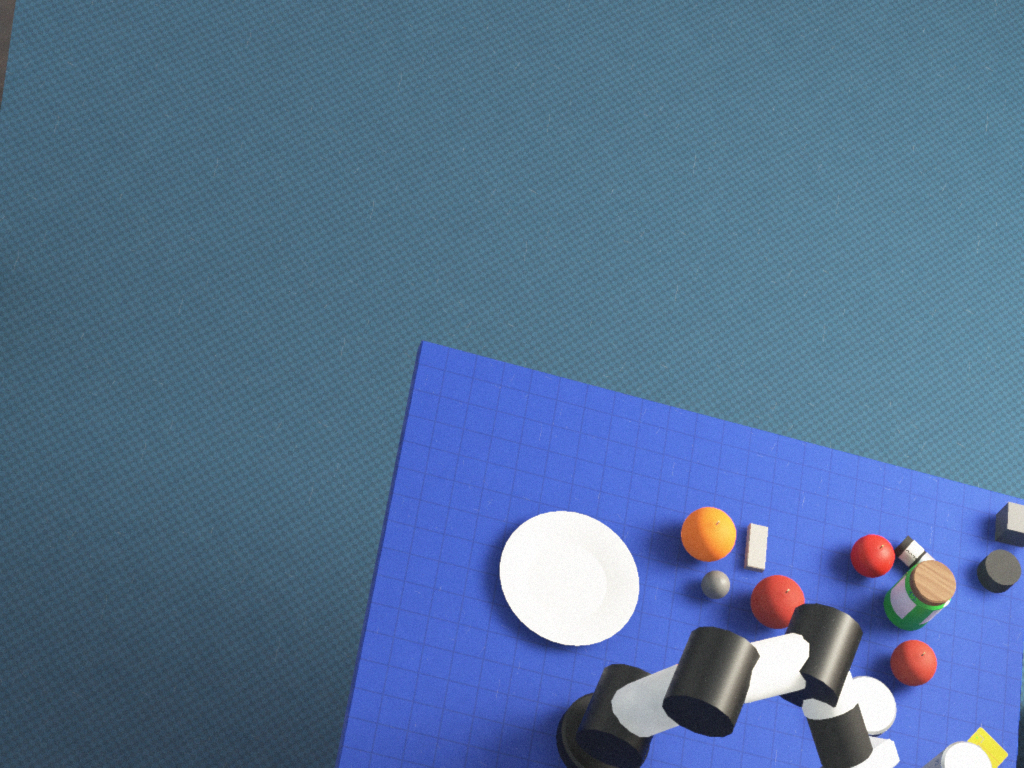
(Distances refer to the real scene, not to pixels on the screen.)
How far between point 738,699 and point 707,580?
0.43 meters

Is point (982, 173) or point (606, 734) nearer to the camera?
point (606, 734)

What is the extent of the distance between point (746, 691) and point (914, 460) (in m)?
1.53

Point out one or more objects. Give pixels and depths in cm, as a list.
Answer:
- ball [715, 584]: 346.8 cm
- battery [911, 552]: 357.8 cm

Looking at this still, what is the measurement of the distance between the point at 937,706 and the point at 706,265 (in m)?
1.29

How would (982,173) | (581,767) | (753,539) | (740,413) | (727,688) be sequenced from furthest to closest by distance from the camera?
1. (982,173)
2. (740,413)
3. (753,539)
4. (581,767)
5. (727,688)

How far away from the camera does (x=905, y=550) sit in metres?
3.58

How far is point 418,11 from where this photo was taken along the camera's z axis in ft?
15.39

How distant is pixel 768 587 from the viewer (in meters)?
3.46

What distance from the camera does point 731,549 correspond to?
11.469ft

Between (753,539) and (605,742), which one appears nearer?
(605,742)

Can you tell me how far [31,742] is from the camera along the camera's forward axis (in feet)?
12.73

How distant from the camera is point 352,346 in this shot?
4335mm

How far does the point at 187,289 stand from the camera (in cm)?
430.4

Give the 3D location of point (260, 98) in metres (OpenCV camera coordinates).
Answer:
(-0.451, -0.512, 4.515)

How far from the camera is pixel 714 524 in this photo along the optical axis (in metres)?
3.47

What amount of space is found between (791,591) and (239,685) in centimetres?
100.4

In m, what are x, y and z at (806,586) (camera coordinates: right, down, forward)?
(0.414, 0.285, 3.546)
